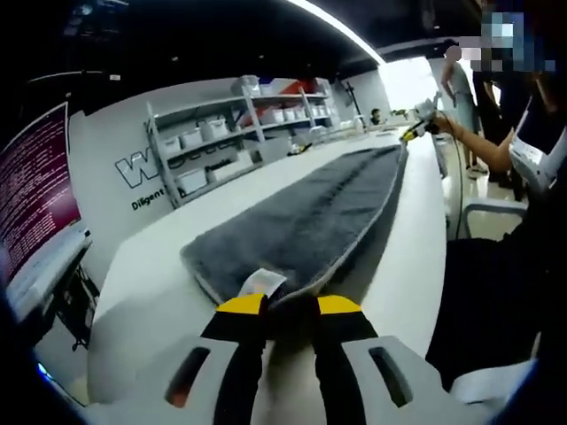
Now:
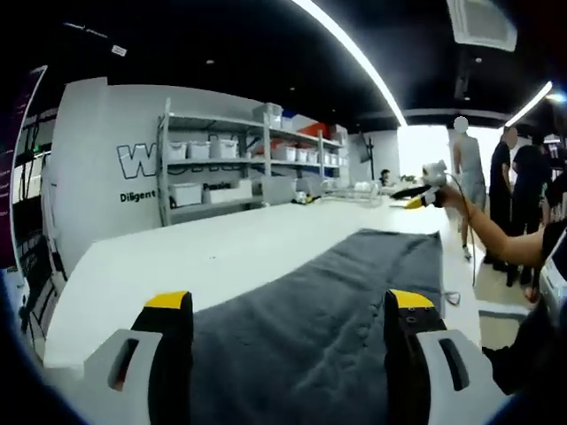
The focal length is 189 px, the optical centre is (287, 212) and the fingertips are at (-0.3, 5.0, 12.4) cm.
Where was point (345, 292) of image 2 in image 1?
[323, 187]
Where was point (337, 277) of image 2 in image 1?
[319, 181]
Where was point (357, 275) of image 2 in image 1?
[333, 176]
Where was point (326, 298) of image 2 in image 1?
[308, 193]
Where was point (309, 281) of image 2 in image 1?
[297, 188]
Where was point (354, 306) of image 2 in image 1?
[328, 191]
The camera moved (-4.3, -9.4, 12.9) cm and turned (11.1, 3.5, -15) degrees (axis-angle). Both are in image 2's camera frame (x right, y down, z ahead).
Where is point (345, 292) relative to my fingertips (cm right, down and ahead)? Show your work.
Match in image 1: (323, 187)
Lens distortion: too large to triangulate
Depth by eye ≈ 28.8 cm
Right of the camera ≈ 9.9 cm
Down from the camera ≈ 13.7 cm
Offset = (right, down, depth) − fingertips = (9.9, 13.7, 28.8) − (-0.3, 5.0, 12.4) = (10.2, 8.7, 16.4) cm
Would the fingertips close on that exact spot? no
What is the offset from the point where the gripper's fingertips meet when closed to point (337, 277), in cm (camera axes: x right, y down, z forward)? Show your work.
Match in image 1: (319, 181)
Lens distortion: too large to triangulate
Depth by eye ≈ 33.8 cm
Right of the camera ≈ 9.7 cm
Down from the camera ≈ 12.6 cm
Offset = (right, down, depth) − fingertips = (9.7, 12.6, 33.8) − (-0.3, 5.0, 12.4) = (10.0, 7.6, 21.4) cm
Would the fingertips close on that exact spot? no
